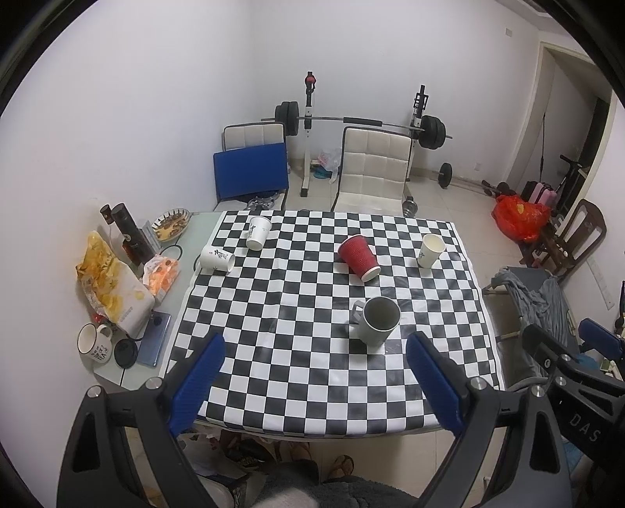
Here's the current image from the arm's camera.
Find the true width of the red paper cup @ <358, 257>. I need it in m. 0.076
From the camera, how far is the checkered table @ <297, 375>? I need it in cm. 49.0
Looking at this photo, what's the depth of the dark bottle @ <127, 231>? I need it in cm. 52.5
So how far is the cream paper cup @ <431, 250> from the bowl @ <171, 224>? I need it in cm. 90.1
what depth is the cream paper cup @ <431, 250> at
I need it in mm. 623
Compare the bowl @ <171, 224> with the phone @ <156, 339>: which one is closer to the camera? phone
